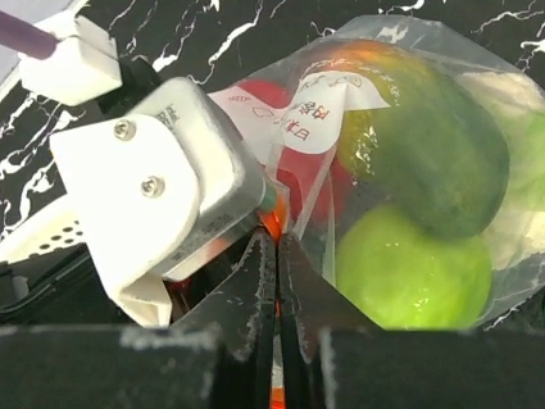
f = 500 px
Operator: At what distance from the camera does the surface at (194, 33) appear?
Robot: 42.4 cm.
Operator: What's the camera depth reading for the surface at (171, 103)?
Robot: 13.3 cm.
Operator: From the viewpoint of this shot, is the surface at (25, 209) under 100 cm away?
Robot: Yes.
Operator: How far apart, point to point, are the surface at (208, 69) and the surface at (171, 103)?
Robot: 29.6 cm.
Operator: How far into the scene is the surface at (114, 205), counting from the camera?
Robot: 12.7 cm.
Operator: Less than 20 cm between the lens and the surface at (208, 69)?
Robot: No.
Operator: what is distance of the surface at (18, 298) to the camera
Robot: 17.1 cm.
Operator: Checking: how far is the surface at (26, 225) from my camera right now?
Robot: 35.3 cm.
